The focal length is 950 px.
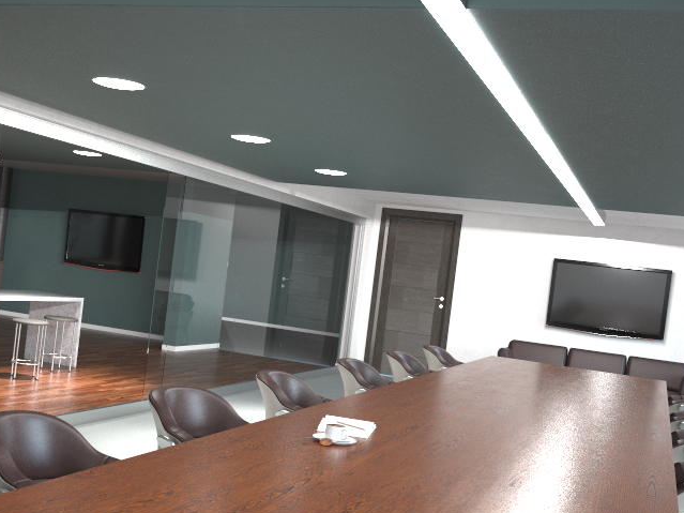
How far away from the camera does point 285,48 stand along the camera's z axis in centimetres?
340

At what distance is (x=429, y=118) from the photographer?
454 centimetres

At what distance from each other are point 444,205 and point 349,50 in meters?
8.18

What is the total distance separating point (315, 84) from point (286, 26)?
92 cm

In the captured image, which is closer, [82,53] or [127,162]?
[82,53]

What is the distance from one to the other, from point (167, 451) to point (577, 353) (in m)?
8.69

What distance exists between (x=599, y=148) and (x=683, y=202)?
234cm

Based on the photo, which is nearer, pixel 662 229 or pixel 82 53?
pixel 82 53

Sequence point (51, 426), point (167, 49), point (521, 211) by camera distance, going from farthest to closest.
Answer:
point (521, 211) > point (167, 49) > point (51, 426)

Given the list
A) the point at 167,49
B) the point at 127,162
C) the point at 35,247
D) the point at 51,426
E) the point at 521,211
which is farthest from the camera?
the point at 35,247

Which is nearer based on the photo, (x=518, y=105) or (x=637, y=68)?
(x=637, y=68)

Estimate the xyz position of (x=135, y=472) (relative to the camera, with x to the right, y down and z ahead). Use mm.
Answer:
(-518, 543, 2335)

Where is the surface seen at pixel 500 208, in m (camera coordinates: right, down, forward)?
(1.79, -0.54, 11.02)

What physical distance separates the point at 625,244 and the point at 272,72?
330 inches

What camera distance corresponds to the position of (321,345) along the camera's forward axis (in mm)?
11182

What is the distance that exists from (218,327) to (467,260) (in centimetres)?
444

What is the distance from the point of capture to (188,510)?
206 cm

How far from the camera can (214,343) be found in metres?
8.37

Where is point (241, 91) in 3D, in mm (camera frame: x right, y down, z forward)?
(-462, -755, 4352)

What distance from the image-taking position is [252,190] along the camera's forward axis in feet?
28.7

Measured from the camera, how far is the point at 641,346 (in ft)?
37.0

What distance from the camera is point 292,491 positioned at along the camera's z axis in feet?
7.79

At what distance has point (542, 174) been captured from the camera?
20.3 ft
